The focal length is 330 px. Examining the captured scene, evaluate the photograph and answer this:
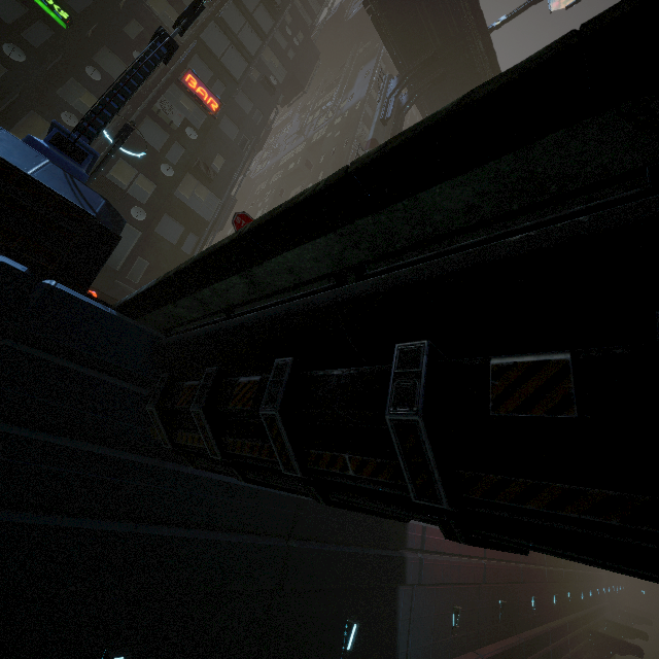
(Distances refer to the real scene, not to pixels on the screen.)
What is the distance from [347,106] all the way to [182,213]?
25.6 meters

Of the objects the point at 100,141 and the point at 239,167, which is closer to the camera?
the point at 100,141

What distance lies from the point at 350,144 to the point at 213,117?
561 inches

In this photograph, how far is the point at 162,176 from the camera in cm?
1620

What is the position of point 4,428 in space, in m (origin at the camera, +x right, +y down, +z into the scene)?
(-4.01, 1.23, 4.06)

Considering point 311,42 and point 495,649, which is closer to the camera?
point 495,649

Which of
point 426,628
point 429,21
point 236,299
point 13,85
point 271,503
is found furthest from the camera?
point 429,21

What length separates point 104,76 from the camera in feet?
53.4

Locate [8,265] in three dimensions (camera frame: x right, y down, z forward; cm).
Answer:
(-416, -84, 428)

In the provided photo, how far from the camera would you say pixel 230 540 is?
19.6 feet

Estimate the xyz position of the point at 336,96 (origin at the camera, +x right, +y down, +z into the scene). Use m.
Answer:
(0.74, -25.90, 36.59)

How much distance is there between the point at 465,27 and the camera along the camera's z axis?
21094mm

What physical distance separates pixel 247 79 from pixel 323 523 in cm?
2791

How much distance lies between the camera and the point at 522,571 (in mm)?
18062

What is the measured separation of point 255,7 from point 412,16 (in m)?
10.9

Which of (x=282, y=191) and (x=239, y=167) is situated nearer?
(x=239, y=167)

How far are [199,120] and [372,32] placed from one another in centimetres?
3591

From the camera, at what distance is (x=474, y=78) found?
23.4 metres

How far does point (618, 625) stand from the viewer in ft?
117

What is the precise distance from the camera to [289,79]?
2800 centimetres

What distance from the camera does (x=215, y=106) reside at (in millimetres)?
19109

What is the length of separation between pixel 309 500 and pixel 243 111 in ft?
81.8

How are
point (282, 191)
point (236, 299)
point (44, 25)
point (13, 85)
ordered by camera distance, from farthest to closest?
point (282, 191) → point (44, 25) → point (13, 85) → point (236, 299)
